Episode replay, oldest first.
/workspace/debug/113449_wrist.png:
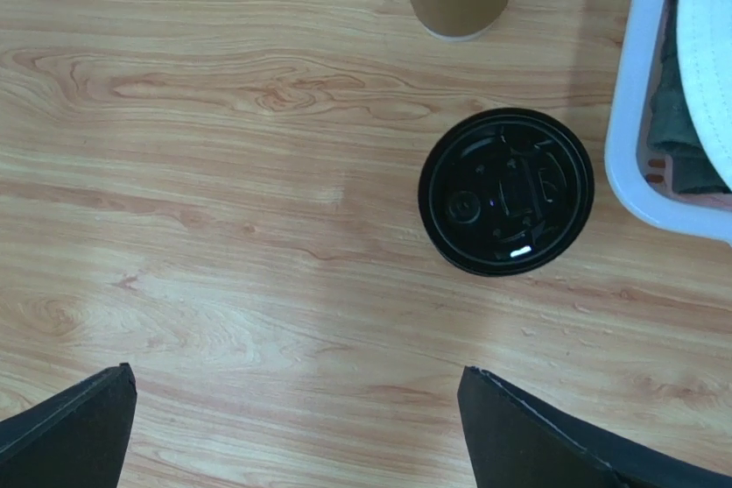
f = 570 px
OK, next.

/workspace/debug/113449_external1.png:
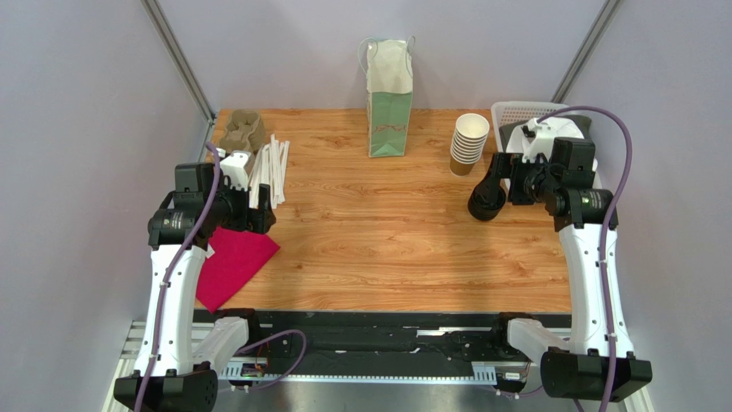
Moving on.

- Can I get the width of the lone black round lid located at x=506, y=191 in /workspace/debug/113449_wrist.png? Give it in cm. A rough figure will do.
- 9 cm
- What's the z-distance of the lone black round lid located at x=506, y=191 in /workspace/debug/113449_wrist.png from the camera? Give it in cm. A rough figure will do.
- 32 cm
